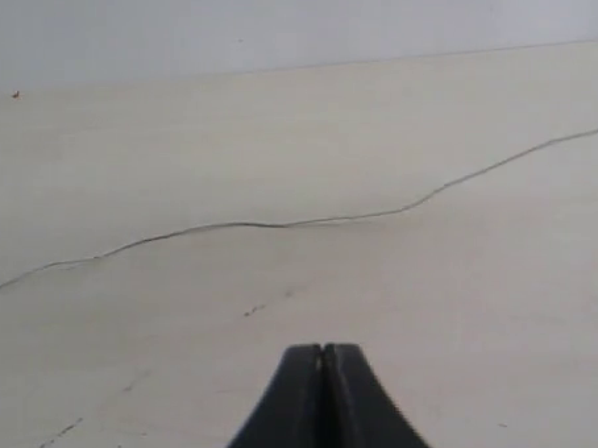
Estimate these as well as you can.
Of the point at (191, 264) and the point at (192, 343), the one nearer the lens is the point at (192, 343).
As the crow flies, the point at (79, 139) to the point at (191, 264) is 0.22 m.
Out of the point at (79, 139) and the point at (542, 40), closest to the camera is the point at (79, 139).
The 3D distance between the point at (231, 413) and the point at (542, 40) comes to 0.52 m.
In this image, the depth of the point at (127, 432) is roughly 0.32 m.
